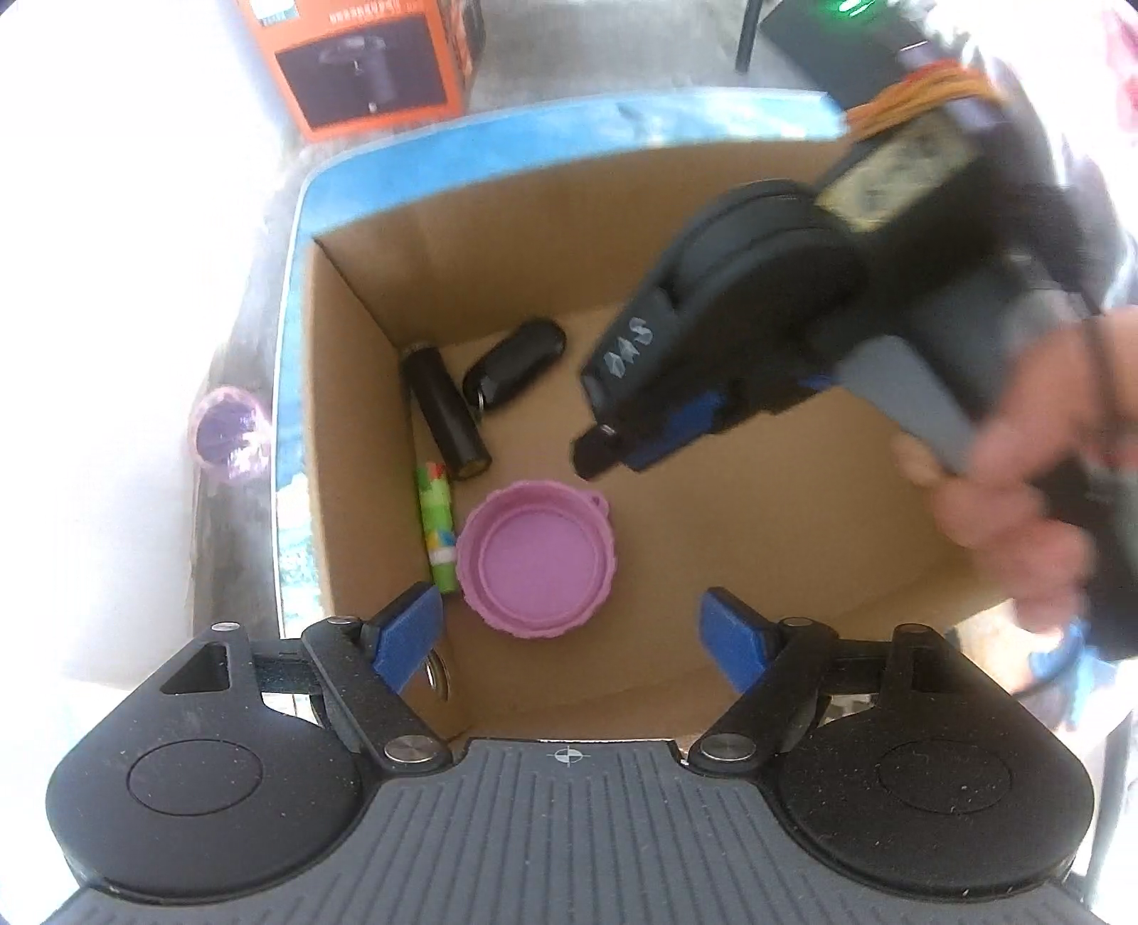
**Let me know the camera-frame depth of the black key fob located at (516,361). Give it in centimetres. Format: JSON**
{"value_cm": 24.9}

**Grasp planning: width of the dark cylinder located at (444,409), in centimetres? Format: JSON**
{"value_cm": 2.1}

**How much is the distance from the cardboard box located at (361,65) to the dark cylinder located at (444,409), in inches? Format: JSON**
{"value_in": 42.5}

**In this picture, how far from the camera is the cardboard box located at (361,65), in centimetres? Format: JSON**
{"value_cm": 81.9}

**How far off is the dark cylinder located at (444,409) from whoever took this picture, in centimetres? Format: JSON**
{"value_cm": 24.0}

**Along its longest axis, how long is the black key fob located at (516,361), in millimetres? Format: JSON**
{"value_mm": 58}

